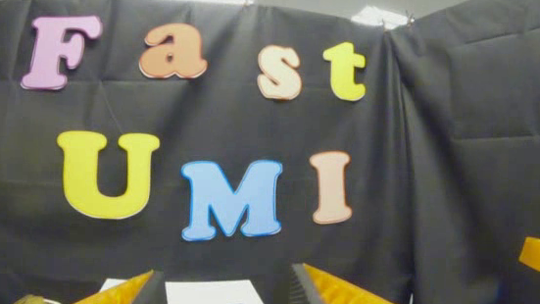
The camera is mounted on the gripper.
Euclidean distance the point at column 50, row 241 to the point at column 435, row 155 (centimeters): 155.3
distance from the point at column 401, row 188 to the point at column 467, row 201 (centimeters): 33.2
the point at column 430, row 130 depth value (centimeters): 125.9
